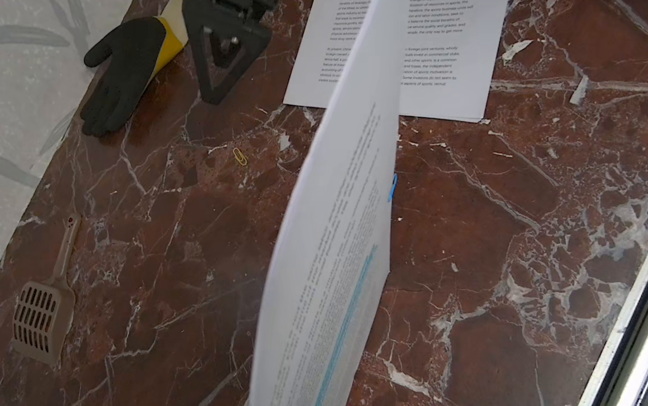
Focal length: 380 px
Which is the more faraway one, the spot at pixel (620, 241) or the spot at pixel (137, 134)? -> The spot at pixel (137, 134).
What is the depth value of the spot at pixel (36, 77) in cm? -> Approximately 52.9cm.
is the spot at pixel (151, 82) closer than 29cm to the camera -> No.
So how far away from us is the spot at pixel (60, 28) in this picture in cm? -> Approximately 54.3cm.
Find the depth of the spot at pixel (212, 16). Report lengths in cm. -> Approximately 27.6cm.
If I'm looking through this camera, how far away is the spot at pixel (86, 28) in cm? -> Approximately 57.7cm.
